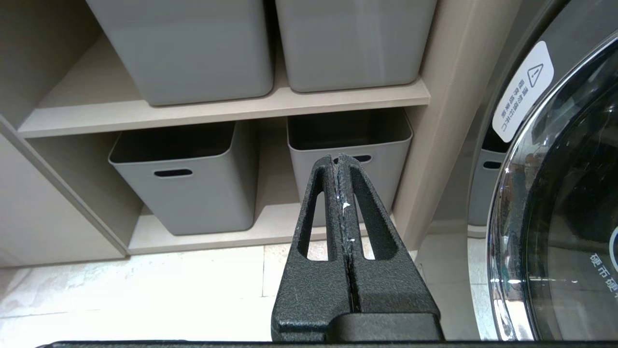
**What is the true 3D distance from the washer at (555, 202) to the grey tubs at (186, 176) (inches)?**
24.1

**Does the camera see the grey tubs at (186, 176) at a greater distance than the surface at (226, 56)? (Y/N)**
Y

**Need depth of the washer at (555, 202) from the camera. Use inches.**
12.7

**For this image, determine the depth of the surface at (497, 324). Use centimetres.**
37.8

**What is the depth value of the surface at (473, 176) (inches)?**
16.3

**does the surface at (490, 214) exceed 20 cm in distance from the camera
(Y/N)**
Y

